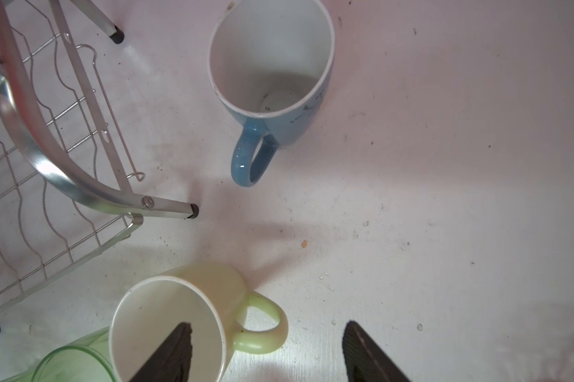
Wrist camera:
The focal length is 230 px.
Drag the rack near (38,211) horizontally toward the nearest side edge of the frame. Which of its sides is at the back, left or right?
right

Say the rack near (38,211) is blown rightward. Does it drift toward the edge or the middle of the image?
the middle

